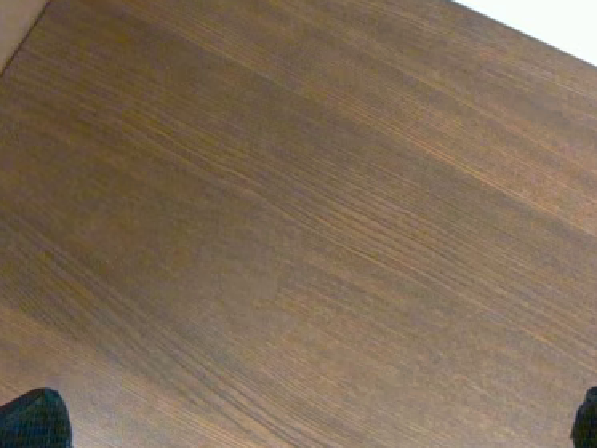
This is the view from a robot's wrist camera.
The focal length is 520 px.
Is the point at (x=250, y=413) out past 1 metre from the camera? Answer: no
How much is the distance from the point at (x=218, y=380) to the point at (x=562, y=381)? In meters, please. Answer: 0.281 metres
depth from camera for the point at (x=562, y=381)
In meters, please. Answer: 0.410 metres
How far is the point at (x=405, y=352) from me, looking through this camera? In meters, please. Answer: 0.421 metres
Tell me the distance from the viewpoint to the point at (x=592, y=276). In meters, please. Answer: 0.425 metres
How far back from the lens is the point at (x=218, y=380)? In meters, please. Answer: 0.426 metres
